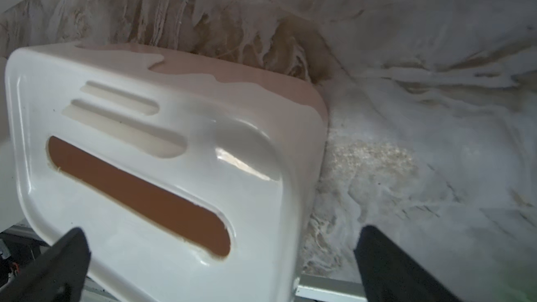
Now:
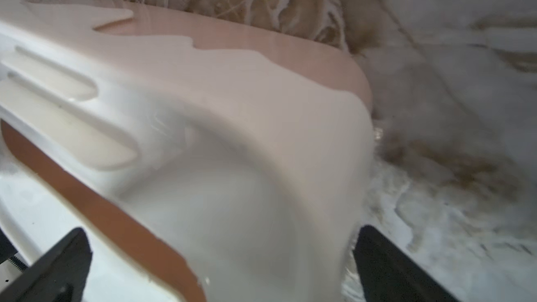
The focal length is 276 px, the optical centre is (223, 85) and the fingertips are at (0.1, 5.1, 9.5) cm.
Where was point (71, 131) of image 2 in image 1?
[136, 136]
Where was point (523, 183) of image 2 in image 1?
[420, 164]
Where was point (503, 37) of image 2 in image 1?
[399, 73]
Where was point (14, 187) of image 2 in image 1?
[57, 193]
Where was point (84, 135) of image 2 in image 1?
[145, 138]
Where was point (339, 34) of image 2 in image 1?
[304, 70]
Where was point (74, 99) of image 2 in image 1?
[142, 115]
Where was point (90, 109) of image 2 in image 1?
[150, 121]
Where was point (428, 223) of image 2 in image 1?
[370, 199]
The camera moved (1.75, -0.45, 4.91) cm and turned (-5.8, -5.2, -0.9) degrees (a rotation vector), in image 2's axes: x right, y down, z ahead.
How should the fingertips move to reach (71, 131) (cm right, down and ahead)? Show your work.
Same point in image 1: (136, 136)
Lens distortion: small
Corrected for the turn = (136, 136) rotated by (5.8, 5.2, 0.9) degrees = (163, 106)
Shift in x = 163 − 71 = 92 px
Pixels from centre = 163 − 223 = -60 px
Depth = (focal length × move right − pixels from centre × move ahead) / shift = (276 × 1.75 − (-60) × 4.91) / 92 = (483 − (-294.6)) / 92 = 777.6 / 92 = 8.5 cm
Right of the camera = (x − centre x) × depth / focal length = (71 − 223) × 8.5 / 276 = -4.7 cm
Down from the camera = (y − centre y) × depth / focal length = (131 − 85) × 8.5 / 276 = 1.4 cm
From the fingertips = (right, down, depth) − fingertips = (-4.7, 1.4, 8.5) − (0.1, 5.1, 9.5) = (-4.8, -3.7, -1.0) cm
Between the fingers? no
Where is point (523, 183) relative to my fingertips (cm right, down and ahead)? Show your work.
Same point in image 1: (420, 164)
Lens distortion: small
Corrected for the turn = (420, 164) rotated by (5.8, 5.2, 0.9) degrees = (454, 142)
Shift in x = 454 − 523 = -69 px
Pixels from centre = 454 − 223 = 231 px
Depth = (focal length × move right − pixels from centre × move ahead) / shift = (276 × 1.75 − 231 × 4.91) / (-69) = (483 − 1134.21) / (-69) = -651.21 / (-69) = 9.4 cm
Right of the camera ≈ 10.2 cm
Down from the camera ≈ 3.1 cm
From the fingertips = (right, down, depth) − fingertips = (10.2, 3.1, 9.4) − (0.1, 5.1, 9.5) = (10.1, -2.0, -0.1) cm
Between the fingers? no
